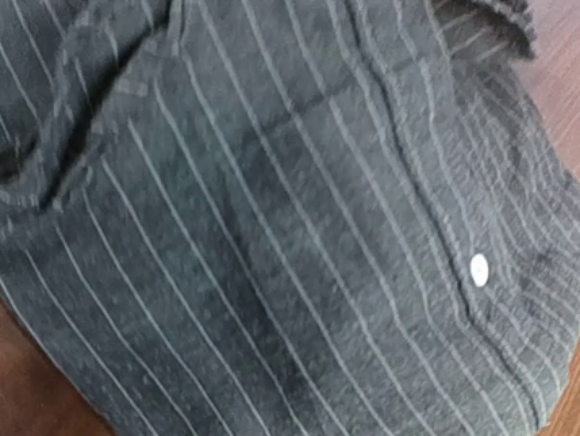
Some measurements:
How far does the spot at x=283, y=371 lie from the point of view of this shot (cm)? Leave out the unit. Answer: 14.6
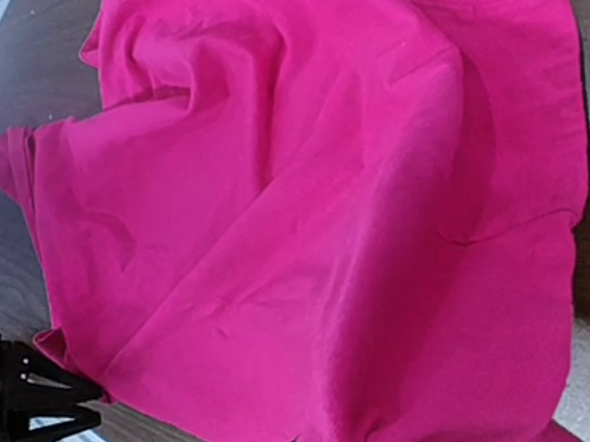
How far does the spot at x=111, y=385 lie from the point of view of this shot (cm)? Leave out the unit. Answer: 39.2
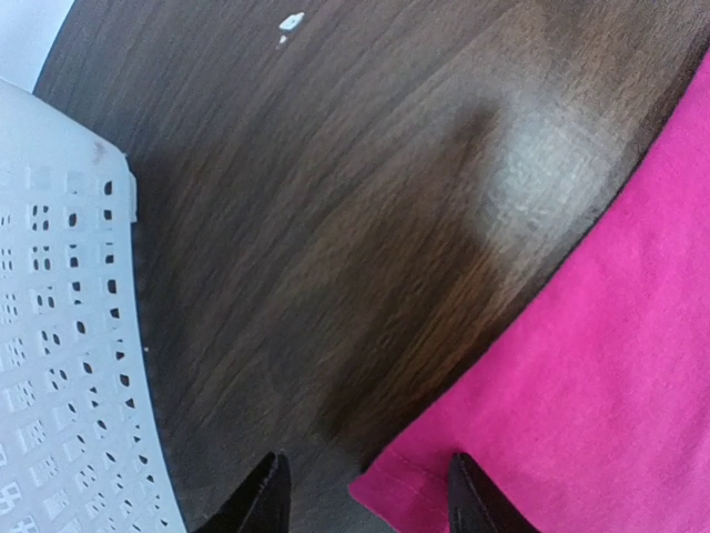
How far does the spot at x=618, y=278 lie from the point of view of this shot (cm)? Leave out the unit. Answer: 7.5
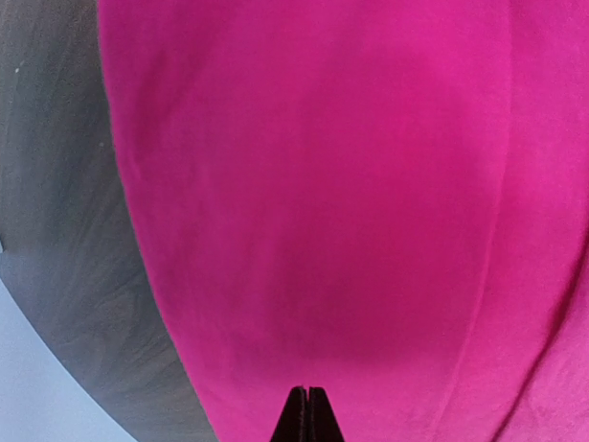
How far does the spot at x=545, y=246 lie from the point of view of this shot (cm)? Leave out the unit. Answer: 6.6
